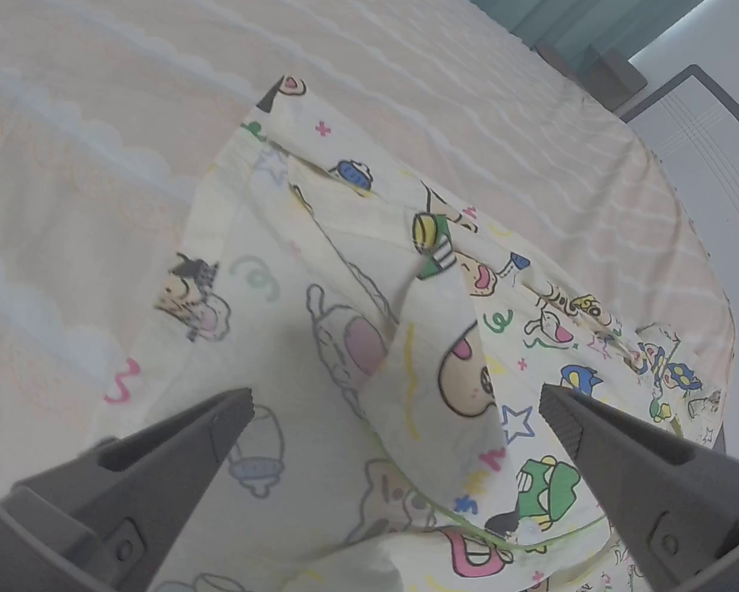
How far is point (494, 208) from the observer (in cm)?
23.0

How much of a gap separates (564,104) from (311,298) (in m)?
0.731

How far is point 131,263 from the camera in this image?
101 mm

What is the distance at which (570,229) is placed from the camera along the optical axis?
0.292m

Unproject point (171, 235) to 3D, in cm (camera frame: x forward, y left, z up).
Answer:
(11.1, 8.0, 2.2)

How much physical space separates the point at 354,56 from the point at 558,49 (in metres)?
1.418

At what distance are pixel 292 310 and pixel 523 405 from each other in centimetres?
13.9

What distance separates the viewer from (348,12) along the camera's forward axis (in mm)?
241

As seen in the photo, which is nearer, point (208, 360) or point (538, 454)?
point (208, 360)

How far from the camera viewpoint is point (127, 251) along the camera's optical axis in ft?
0.331

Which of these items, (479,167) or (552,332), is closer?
(552,332)

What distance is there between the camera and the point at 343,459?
0.381 ft

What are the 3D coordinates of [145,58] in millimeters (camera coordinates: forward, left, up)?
(123, 135, 129)

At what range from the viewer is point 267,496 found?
0.100m

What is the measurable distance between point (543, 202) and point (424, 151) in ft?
0.524

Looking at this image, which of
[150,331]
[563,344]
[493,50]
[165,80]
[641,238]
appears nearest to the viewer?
[150,331]

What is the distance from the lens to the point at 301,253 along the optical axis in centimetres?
13.2

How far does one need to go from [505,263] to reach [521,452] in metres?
0.110

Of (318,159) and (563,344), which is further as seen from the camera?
(563,344)

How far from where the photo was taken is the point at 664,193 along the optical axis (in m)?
0.419

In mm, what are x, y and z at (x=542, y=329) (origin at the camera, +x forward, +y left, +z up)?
(189, -115, -25)

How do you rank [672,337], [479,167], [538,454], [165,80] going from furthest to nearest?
[672,337], [479,167], [538,454], [165,80]

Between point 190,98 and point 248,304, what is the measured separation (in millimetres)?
118
